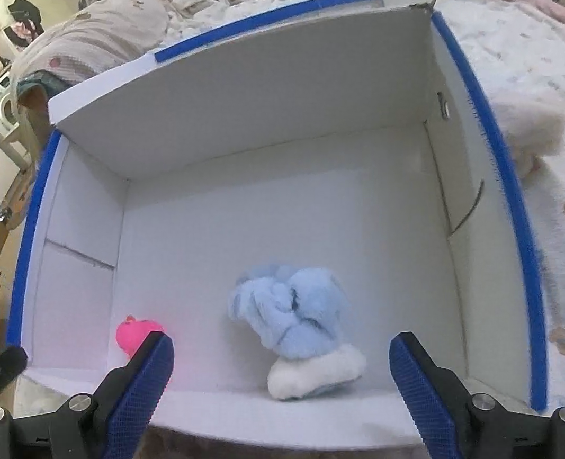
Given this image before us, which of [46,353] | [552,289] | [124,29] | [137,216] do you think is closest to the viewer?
[552,289]

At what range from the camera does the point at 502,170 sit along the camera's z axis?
0.12 meters

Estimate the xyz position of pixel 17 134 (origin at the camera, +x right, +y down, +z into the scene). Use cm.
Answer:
(-82.0, -31.3, 73.3)

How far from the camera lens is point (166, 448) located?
0.610 feet

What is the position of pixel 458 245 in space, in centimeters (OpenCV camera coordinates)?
(12.2, 1.0, 20.4)

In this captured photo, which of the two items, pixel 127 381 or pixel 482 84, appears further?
pixel 482 84

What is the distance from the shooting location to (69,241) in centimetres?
25.7

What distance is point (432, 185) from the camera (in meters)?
0.24

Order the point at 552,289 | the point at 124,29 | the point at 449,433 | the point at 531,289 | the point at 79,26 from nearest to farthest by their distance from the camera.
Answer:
1. the point at 449,433
2. the point at 531,289
3. the point at 552,289
4. the point at 79,26
5. the point at 124,29

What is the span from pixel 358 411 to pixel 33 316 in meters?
0.25

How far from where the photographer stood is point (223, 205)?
11.61 inches

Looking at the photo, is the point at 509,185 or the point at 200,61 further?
the point at 200,61

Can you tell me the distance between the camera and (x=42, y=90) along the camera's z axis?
432 millimetres

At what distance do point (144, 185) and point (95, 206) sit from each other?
64mm

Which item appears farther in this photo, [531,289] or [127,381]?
[531,289]

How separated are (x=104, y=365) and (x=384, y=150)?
333 mm

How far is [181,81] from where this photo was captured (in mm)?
223

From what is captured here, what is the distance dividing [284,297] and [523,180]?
0.794ft

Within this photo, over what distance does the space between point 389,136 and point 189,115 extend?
17.3 cm

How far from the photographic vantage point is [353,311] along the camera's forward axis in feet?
0.74

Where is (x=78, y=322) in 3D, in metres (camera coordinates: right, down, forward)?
(-0.191, 0.083, 0.252)

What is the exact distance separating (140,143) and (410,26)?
0.26 metres

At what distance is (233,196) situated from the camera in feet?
0.97
